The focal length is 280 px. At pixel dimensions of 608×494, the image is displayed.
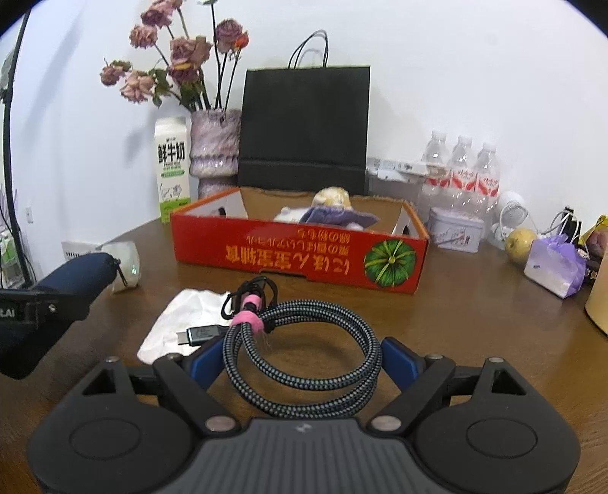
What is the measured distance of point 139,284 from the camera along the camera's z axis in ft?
1.01

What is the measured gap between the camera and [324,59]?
0.45m

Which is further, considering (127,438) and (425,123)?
(425,123)

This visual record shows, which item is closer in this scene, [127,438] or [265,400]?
[127,438]

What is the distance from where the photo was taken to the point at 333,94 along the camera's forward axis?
1.422 ft

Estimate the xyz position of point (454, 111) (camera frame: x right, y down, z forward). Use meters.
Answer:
(0.327, -0.356, 0.481)

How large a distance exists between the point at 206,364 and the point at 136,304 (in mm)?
219

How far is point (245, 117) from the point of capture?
0.49 metres

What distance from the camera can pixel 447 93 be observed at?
0.47 m

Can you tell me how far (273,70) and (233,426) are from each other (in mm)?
578

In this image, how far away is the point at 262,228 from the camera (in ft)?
1.04

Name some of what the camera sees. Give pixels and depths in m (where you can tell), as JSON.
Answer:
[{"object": "white crumpled cloth", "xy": [182, 319], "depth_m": 0.232}, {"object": "purple cloth", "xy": [334, 216], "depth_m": 0.336}, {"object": "apple", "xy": [518, 239], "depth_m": 0.407}, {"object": "plush toy", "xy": [332, 198], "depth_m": 0.374}, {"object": "coiled braided cable", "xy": [304, 360]}, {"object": "tin", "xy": [456, 230], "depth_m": 0.464}]

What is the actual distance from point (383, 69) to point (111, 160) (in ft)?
2.72

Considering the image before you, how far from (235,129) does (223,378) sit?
1.651ft

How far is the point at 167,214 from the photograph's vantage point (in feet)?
1.79

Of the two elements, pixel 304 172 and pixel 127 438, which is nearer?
pixel 127 438

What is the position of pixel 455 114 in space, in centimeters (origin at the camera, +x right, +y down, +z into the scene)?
(32.9, -34.9, 48.4)

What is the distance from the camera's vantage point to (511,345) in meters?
0.22
